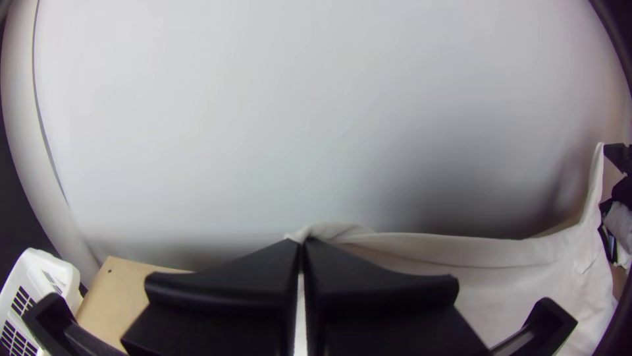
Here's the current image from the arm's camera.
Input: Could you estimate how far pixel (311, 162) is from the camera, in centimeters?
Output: Its depth is about 28.7 centimeters.
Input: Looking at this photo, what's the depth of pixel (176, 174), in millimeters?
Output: Roughly 301 millimeters from the viewpoint.
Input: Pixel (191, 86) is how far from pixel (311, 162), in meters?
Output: About 0.182 meters, straight-line.
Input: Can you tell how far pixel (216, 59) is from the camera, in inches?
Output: It's about 8.9 inches away.
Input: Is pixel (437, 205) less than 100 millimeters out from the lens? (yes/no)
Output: no
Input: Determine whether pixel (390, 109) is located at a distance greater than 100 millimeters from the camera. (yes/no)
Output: yes
